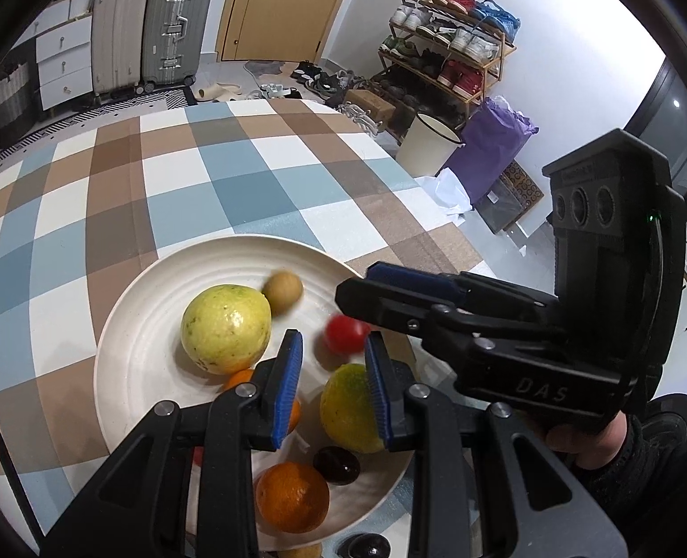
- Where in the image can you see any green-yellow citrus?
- 349,410
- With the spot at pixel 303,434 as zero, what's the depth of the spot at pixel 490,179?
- 110.3cm
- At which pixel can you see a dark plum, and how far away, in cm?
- 337,465, 13.5cm
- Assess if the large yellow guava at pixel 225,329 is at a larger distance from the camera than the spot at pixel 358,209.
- no
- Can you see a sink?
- no
